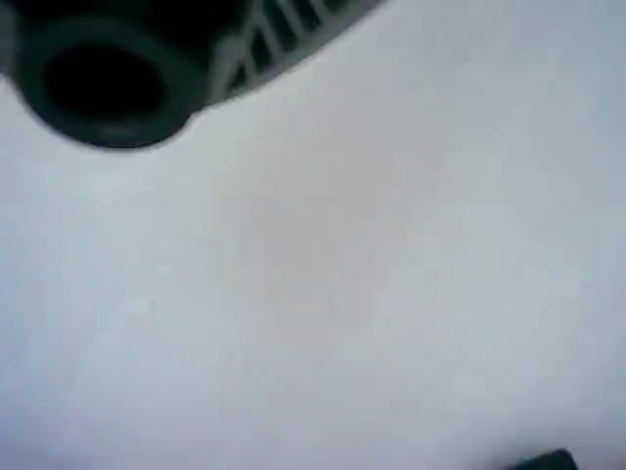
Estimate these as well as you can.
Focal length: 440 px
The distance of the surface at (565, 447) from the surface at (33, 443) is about 12 in.
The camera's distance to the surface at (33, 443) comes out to 10 in.
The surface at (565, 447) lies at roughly 10 in from the camera.
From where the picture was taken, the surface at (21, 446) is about 10 in away.
